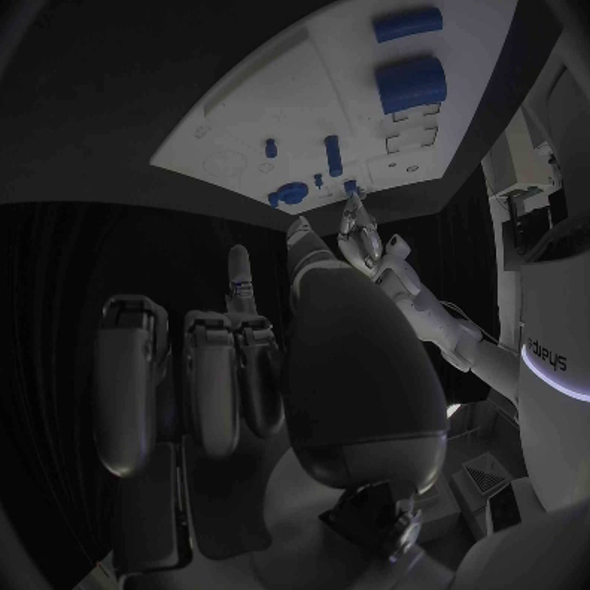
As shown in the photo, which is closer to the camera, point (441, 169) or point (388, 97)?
point (388, 97)

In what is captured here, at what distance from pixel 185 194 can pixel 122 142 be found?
15.9cm

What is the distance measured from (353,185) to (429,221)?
1.21 metres

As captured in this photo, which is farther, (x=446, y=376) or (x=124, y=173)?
(x=446, y=376)

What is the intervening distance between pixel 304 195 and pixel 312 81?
0.799ft

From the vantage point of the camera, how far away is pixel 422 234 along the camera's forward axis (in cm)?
122.9

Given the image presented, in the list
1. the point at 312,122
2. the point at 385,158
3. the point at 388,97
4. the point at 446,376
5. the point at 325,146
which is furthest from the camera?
the point at 446,376

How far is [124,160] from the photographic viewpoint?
17.5 cm

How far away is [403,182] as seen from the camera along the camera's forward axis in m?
0.37

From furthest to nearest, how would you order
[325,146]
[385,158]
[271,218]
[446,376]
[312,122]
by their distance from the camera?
[446,376] > [271,218] > [385,158] > [325,146] > [312,122]

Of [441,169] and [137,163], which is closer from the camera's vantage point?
[137,163]

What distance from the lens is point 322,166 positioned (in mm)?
301

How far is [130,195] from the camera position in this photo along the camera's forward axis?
0.25m

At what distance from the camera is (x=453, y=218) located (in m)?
1.12

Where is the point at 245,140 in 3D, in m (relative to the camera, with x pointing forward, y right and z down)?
(0.192, -0.054, -0.137)

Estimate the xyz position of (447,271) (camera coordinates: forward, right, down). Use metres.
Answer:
(1.176, 1.074, -0.127)

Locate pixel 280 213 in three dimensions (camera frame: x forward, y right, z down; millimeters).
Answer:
(514, -36, -173)

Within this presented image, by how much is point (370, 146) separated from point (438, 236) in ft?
4.27

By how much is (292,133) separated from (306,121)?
2.1 centimetres

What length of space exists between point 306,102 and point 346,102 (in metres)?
0.05

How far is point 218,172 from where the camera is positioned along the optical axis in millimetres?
265

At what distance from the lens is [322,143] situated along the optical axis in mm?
220

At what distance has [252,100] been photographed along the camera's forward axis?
14.1cm
